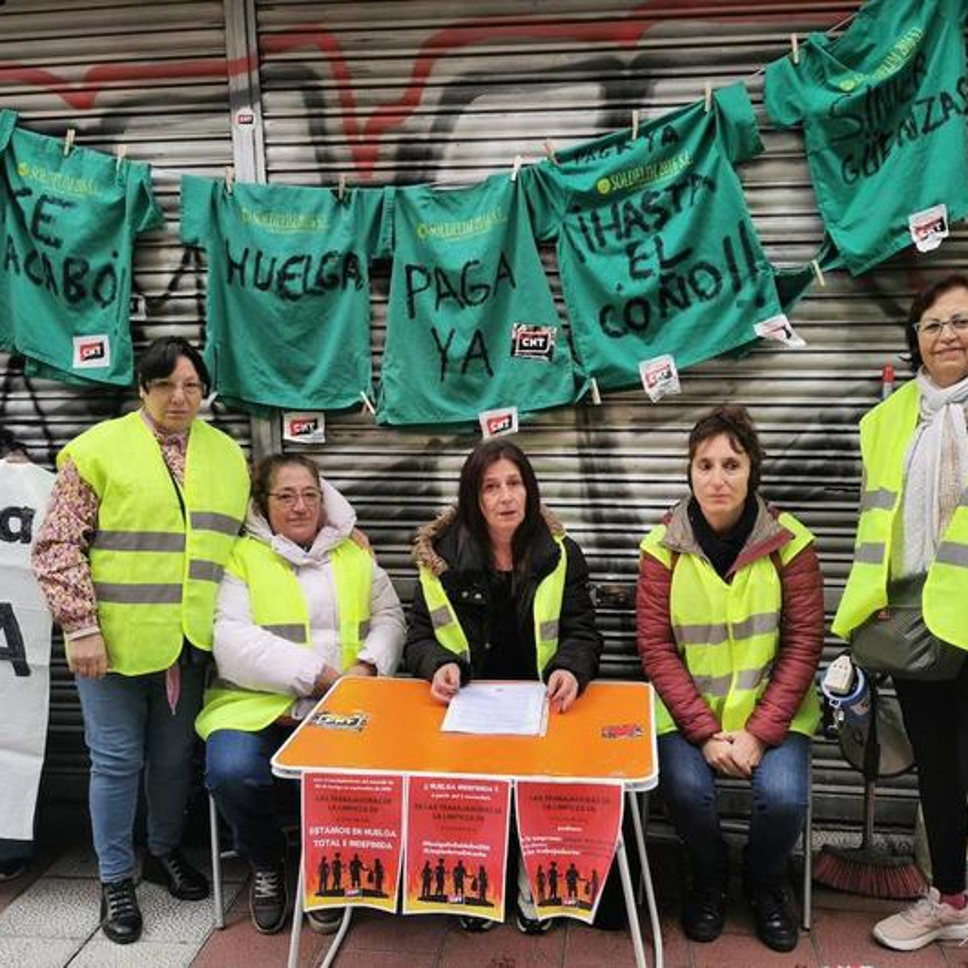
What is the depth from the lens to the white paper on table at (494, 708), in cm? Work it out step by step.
Opposite edges: (444, 712), (547, 712)
Actual size parallel to the image plane ~ 34.0 cm
Size in pixels = 547 - 444 = 103 px
Focal length ~ 940 px
Distance = focal length * actual size / size in pixels = 940 * 34.0 / 103 = 310.3 cm
